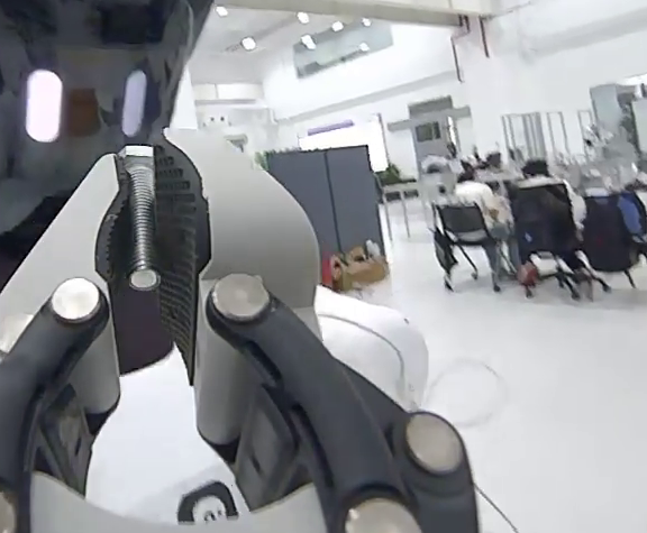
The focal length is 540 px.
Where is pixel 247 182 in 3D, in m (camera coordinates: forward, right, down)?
(0.104, -0.016, -0.016)

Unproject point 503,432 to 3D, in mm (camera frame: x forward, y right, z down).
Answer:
(2781, 764, 738)

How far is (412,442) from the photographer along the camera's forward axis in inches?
3.15

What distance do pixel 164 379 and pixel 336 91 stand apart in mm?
6996

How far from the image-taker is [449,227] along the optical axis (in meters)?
4.594

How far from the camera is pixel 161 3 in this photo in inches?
9.86

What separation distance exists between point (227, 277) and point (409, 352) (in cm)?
38.8

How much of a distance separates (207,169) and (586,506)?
2482mm

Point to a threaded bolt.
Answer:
(138,236)

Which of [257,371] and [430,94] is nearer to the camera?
[257,371]

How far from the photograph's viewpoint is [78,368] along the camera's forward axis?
0.080 metres

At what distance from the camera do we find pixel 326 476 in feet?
0.235

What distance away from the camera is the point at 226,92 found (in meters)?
6.318

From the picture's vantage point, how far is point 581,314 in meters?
4.028

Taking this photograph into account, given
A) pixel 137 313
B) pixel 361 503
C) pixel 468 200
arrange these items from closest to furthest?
pixel 361 503
pixel 137 313
pixel 468 200

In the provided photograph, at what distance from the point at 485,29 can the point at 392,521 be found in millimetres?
8755

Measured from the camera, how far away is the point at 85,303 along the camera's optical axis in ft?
0.266

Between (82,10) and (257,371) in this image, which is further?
(82,10)
